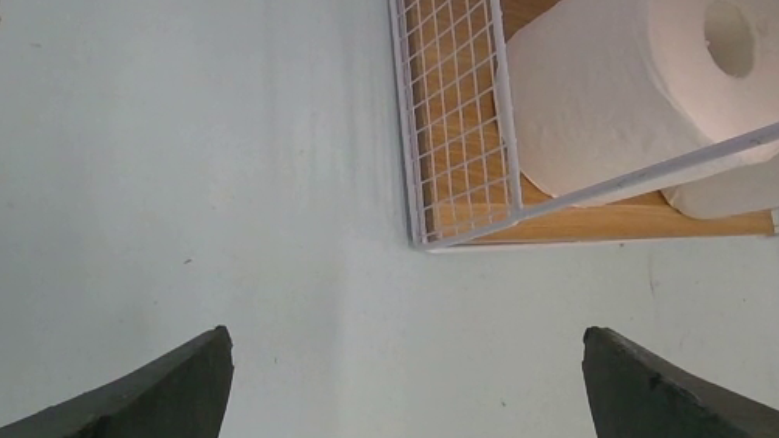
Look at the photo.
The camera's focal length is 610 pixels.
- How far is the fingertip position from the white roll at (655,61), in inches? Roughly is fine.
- The white roll at (655,61) is 6 inches away.
